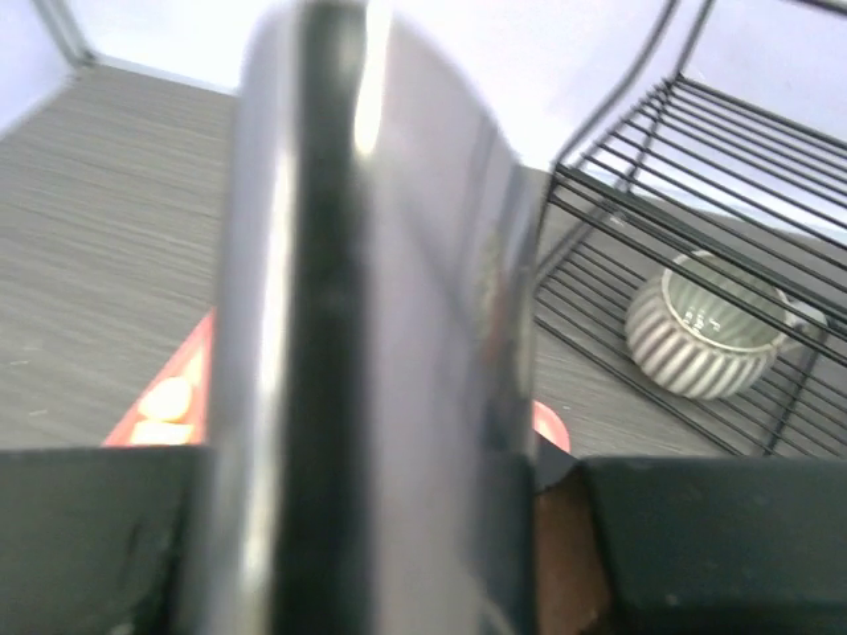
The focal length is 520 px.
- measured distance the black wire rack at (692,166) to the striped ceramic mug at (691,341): 0.27 m
